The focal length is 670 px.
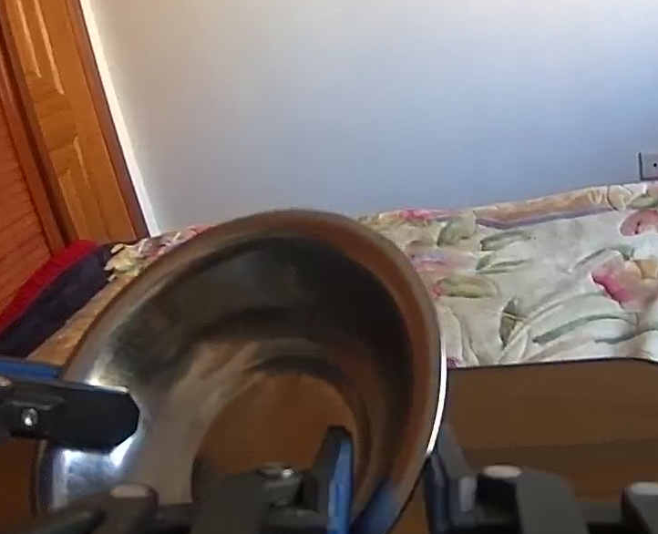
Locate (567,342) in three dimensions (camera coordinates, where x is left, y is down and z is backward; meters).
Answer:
(-0.318, 0.100, -0.861)

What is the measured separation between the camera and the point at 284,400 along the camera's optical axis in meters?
0.181

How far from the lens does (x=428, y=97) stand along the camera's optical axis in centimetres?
198.5

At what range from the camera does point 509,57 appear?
6.076 ft

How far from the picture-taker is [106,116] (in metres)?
2.326

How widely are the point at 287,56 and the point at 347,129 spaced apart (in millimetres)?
305

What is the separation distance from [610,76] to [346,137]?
83.9 cm

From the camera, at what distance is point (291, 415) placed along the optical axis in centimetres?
17.7

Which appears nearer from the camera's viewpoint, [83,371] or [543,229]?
[83,371]

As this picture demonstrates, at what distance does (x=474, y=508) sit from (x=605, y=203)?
1.213 metres

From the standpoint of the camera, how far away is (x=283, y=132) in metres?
2.195

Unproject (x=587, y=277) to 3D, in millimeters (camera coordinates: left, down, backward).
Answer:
(-396, 15, -987)

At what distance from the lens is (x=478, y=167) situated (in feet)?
6.640

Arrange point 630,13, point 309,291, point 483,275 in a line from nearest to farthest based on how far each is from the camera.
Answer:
1. point 309,291
2. point 483,275
3. point 630,13

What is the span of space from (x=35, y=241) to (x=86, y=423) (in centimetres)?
130.7

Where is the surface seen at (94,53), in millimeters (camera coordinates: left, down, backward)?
(862, -773, -2268)

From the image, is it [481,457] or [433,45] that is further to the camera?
[433,45]

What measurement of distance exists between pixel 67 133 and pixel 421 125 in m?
1.197

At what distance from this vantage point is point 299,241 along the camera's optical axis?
177 millimetres

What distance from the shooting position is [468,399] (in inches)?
14.47

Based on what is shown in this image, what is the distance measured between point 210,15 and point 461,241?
4.394 feet

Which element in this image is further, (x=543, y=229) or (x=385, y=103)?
(x=385, y=103)

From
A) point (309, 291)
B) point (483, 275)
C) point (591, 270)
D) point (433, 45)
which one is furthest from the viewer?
point (433, 45)
